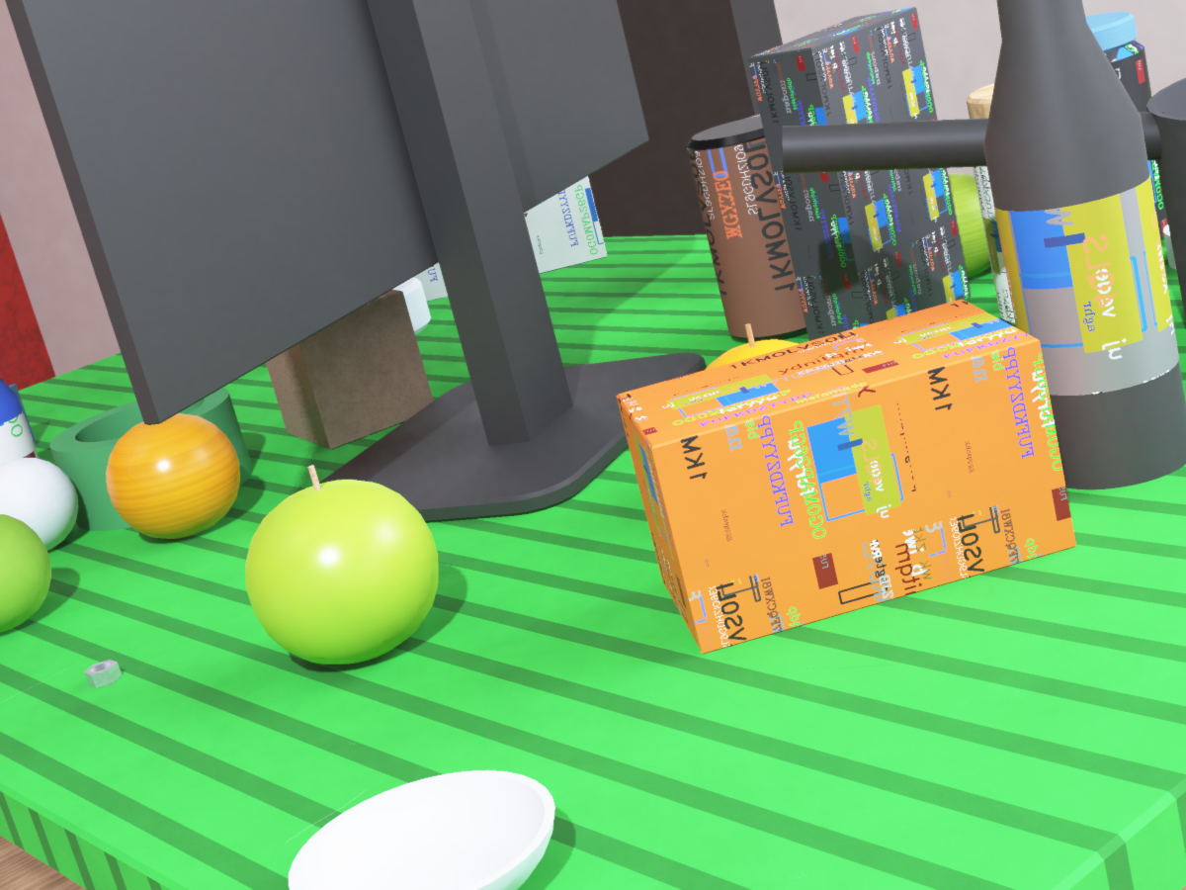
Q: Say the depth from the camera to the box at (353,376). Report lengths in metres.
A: ~1.074 m
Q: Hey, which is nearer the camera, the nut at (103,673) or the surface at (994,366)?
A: the surface at (994,366)
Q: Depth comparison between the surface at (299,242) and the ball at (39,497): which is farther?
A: the ball at (39,497)
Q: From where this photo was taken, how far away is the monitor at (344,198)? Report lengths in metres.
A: ~0.868 m
